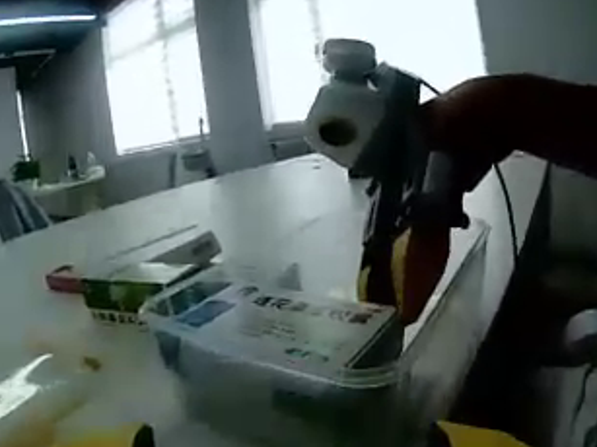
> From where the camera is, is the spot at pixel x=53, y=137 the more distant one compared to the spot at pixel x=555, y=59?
Yes.
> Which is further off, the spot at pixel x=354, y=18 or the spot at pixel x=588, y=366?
The spot at pixel x=354, y=18.
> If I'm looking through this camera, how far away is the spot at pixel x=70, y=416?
~22.9cm.
